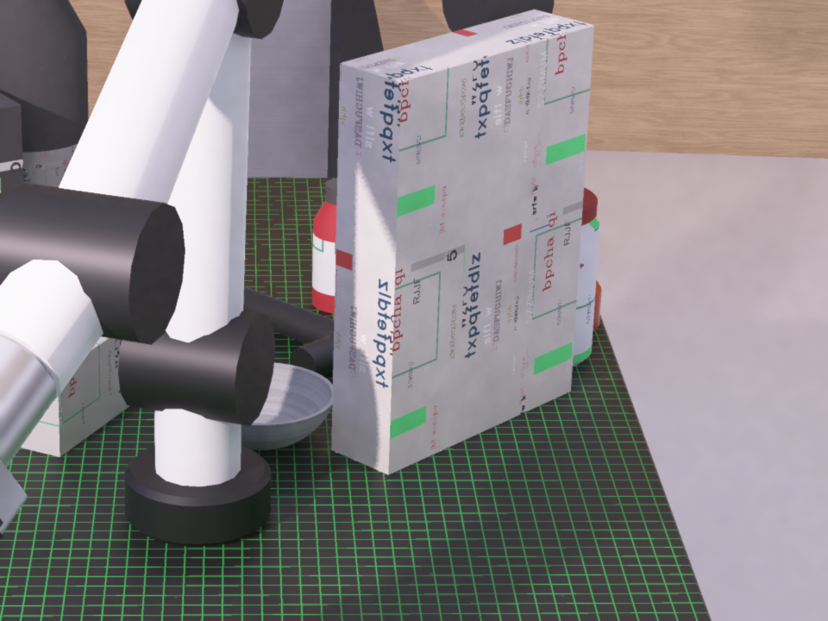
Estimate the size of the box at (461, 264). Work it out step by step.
Physical size ~ 28.8 cm
Edges: (458, 442), (467, 28)
Apparent size = sqrt((467 - 458)**2 + (442 - 28)**2) = 414 px
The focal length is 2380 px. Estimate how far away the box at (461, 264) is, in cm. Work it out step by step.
Distance from the camera = focal length * physical size / apparent size = 2380 * 28.8 / 414 = 165.6 cm
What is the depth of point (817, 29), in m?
4.307
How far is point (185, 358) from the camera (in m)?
1.478
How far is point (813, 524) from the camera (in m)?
3.041
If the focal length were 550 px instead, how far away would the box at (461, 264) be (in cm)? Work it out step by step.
Distance from the camera = focal length * physical size / apparent size = 550 * 28.8 / 414 = 38.3 cm
